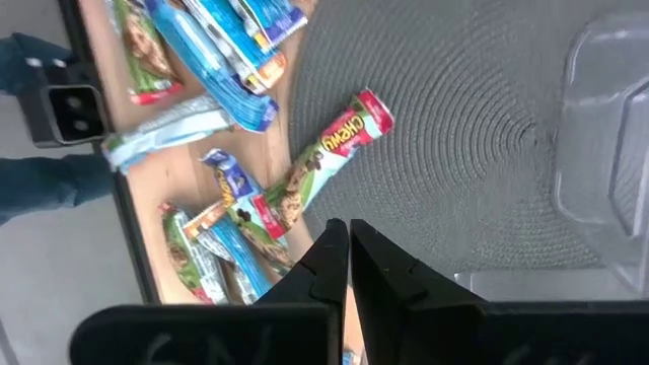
From the camera's point of view, is pixel 323,214 more than 0.7 m away?
no
From the camera's point of view, is pixel 34,340 more than 0.63 m away?
yes
From the camera's point of view, is pixel 385,298 more than 0.1 m away?
no
From the camera's point of view, is pixel 176,67 more than 0.1 m away?
yes
From the camera's point of view, is pixel 576,193 more than 0.12 m away?
yes
From the camera's point of view, is pixel 522,48 more than 0.44 m away?
no
Report the point-to-point distance between pixel 485,228 and pixel 323,214. (Unit: metres) Reply in plain English.
The distance is about 0.132 m.
please estimate depth for pixel 485,228
(Unit: metres) Reply in plain English.
Estimated at 0.265 m.
